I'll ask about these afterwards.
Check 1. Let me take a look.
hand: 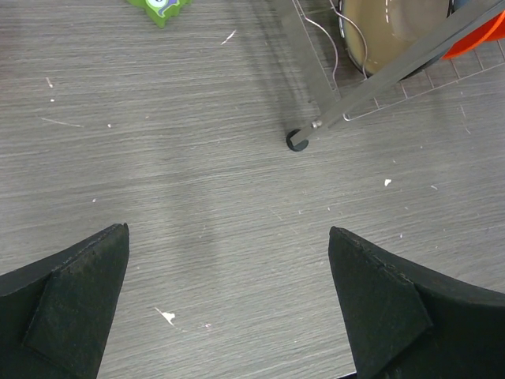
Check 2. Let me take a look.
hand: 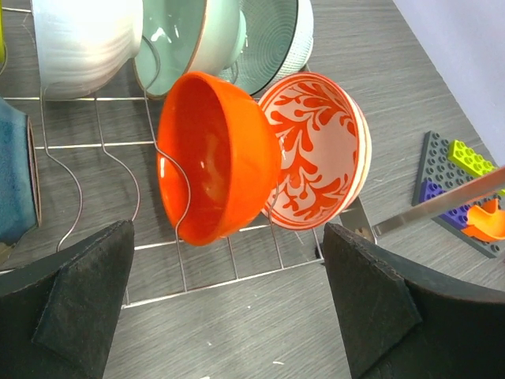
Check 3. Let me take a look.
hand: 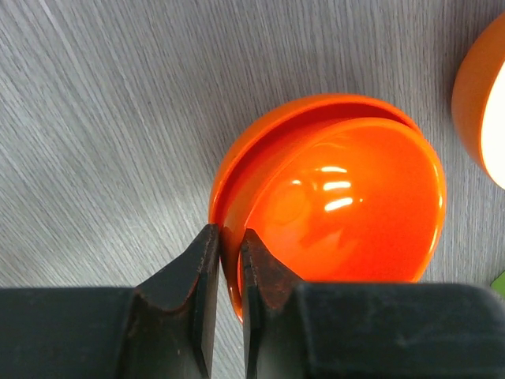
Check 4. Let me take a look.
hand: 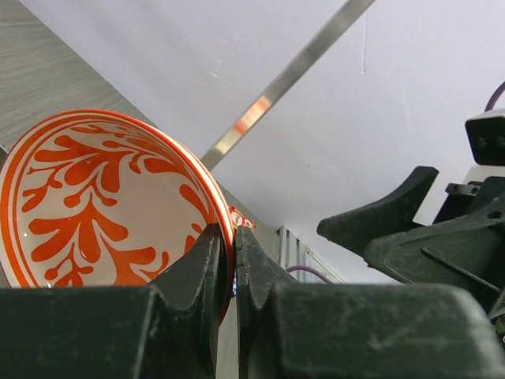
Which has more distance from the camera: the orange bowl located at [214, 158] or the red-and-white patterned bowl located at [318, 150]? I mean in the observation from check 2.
the red-and-white patterned bowl
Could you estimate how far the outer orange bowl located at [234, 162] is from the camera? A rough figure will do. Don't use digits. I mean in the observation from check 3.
thirteen centimetres
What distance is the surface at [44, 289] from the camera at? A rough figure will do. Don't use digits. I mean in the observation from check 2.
eight centimetres
